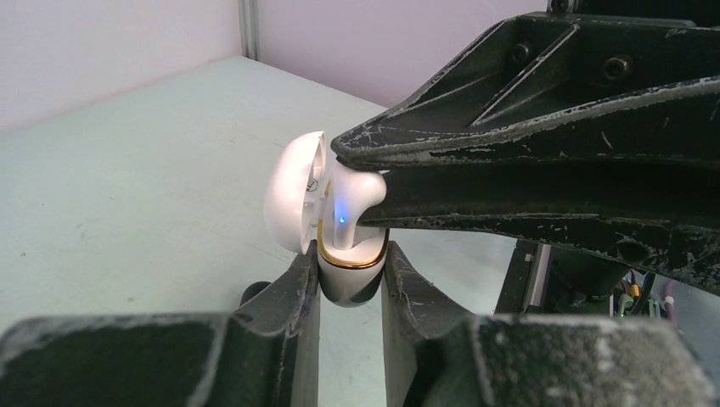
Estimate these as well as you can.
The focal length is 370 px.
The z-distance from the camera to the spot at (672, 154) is 3.2 inches.
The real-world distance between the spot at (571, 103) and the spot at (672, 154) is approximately 1.1 inches.
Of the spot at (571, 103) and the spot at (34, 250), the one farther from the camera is the spot at (34, 250).
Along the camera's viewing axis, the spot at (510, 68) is 4.7 inches out.
